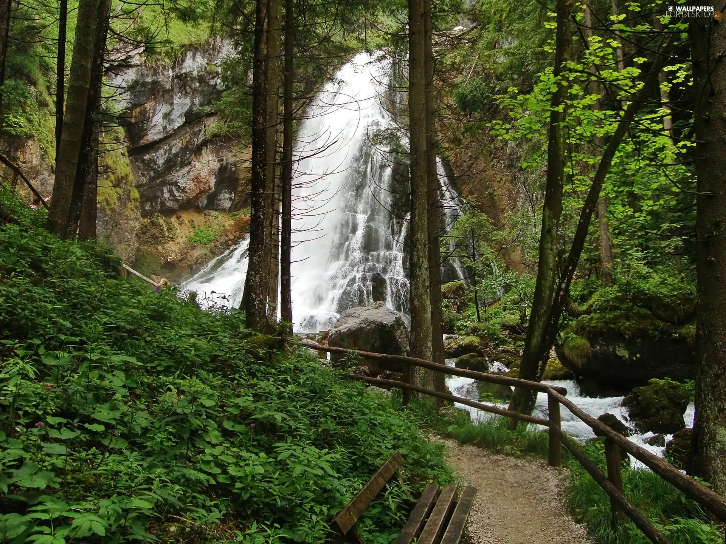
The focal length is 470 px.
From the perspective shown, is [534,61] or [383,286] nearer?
[534,61]

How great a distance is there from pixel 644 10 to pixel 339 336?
404 inches

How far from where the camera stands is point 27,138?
16.5 meters

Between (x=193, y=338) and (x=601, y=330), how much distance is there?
9.95 m

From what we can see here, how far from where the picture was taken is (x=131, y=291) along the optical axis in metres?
5.79

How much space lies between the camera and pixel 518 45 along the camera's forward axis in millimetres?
15617

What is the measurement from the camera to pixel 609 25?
810 centimetres

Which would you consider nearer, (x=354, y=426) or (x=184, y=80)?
(x=354, y=426)

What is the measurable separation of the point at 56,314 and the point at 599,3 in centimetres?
1733

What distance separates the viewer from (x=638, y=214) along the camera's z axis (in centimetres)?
940

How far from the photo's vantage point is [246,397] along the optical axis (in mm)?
3904

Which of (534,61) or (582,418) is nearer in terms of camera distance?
(582,418)

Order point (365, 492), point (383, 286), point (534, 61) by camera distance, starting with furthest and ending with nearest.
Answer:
1. point (383, 286)
2. point (534, 61)
3. point (365, 492)

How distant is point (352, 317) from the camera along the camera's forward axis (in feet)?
40.1

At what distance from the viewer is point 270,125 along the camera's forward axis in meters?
6.46

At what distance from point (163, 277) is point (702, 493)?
24.9 m

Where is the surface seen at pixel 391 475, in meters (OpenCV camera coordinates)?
(0.25, 1.75, 4.06)

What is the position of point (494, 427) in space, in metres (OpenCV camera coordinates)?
(1.97, 2.32, 7.05)

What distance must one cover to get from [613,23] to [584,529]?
729 centimetres

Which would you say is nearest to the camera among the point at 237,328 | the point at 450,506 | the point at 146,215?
the point at 450,506

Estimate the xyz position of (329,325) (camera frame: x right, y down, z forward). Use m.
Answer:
(-1.29, 2.10, 18.42)

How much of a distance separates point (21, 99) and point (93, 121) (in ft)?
36.1

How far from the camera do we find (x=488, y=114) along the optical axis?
11.6m
